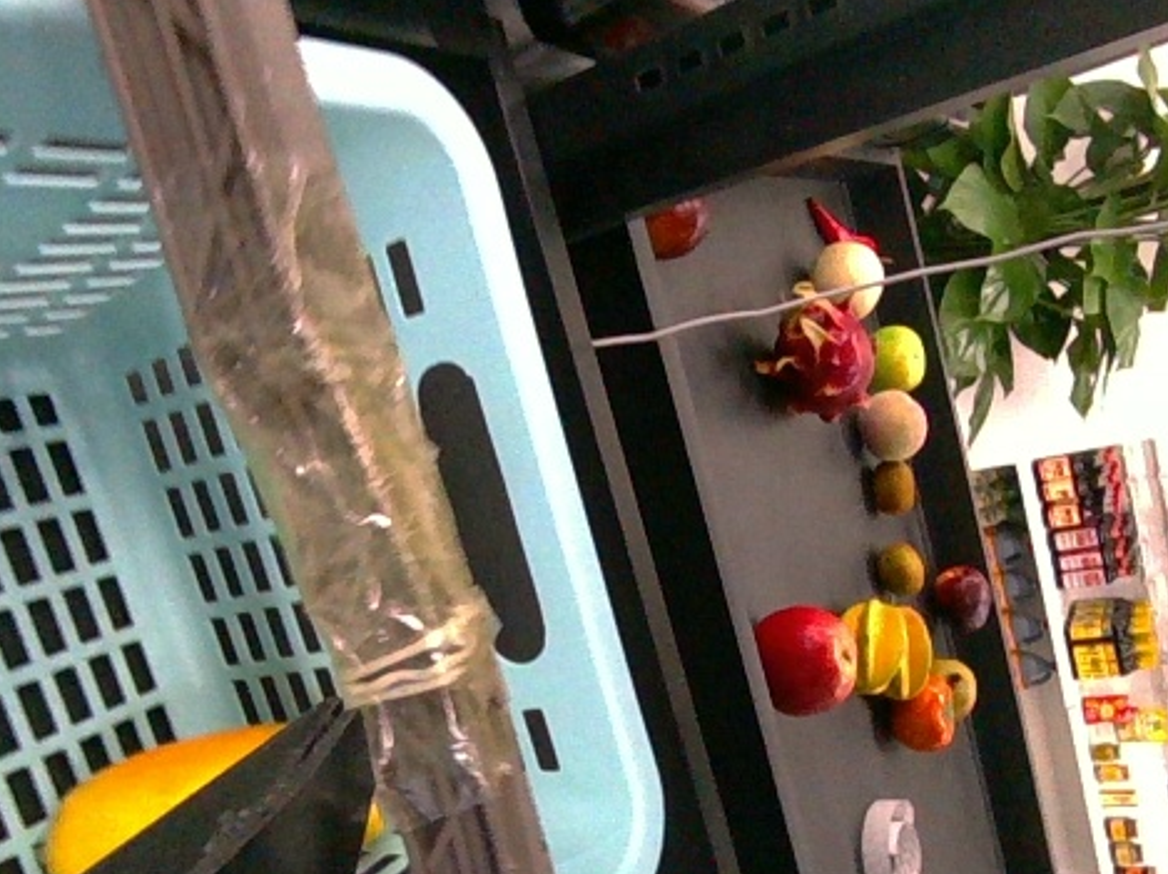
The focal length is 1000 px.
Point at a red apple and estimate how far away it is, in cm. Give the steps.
Pixel: (805, 643)
Edges: (796, 605), (823, 708)
Size in pixels = √((823 - 796)² + (708 - 605)²) = 106 px
True size ≈ 9.3 cm
Distance from the camera = focal length × true size / size in pixels = 1000 × 9.3 / 106 = 87.7 cm
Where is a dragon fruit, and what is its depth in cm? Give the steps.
Pixel: (820, 359)
Edges: (783, 319), (862, 405)
Size in pixels = √((862 - 783)² + (405 - 319)²) = 117 px
True size ≈ 11.8 cm
Distance from the camera = focal length × true size / size in pixels = 1000 × 11.8 / 117 = 100.9 cm
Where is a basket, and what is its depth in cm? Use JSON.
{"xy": [90, 601], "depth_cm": 38.4}
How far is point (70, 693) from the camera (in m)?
0.37
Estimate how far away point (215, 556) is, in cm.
41.2
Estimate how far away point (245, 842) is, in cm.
7.4
